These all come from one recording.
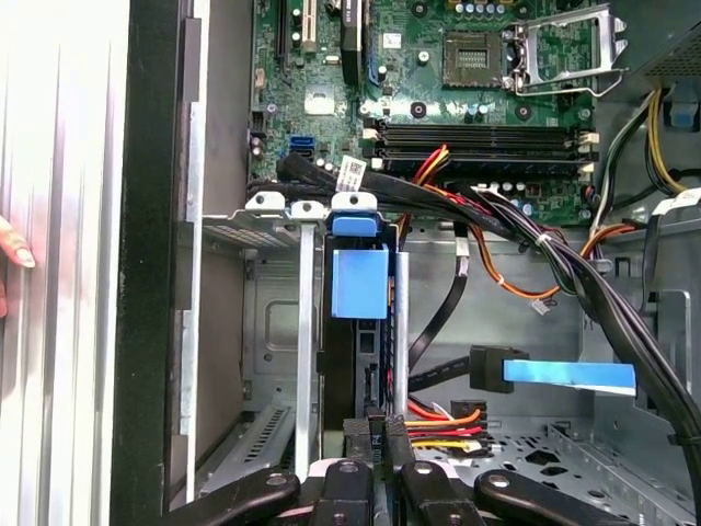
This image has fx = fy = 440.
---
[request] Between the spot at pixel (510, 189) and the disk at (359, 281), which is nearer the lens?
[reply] The disk at (359, 281).
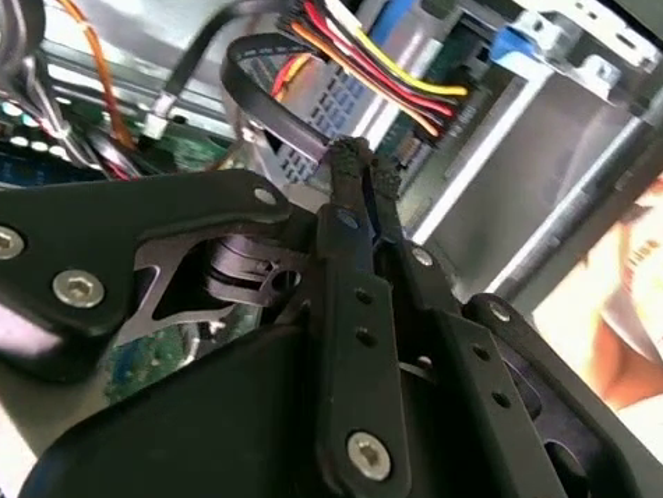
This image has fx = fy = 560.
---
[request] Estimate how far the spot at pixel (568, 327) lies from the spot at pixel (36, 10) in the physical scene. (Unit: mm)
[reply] Roughly 516 millimeters.
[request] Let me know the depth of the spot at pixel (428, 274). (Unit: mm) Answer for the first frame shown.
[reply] Roughly 322 millimeters.
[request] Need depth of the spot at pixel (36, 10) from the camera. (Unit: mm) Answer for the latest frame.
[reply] Roughly 145 millimeters.
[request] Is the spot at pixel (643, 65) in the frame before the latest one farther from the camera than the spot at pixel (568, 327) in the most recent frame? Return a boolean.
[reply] False
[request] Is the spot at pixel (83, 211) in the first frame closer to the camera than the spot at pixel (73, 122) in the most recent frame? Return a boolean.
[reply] False
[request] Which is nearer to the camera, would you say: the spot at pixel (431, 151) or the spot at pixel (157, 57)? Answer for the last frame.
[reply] The spot at pixel (431, 151).
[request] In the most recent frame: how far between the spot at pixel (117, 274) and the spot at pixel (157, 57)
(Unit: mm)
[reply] Roughly 242 millimeters.
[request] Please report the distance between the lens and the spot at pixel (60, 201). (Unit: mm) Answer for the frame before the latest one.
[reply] Roughly 330 millimeters.
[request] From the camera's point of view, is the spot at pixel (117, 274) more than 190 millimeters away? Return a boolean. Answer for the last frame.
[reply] False
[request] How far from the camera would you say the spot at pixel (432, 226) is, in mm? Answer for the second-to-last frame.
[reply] Roughly 316 millimeters.
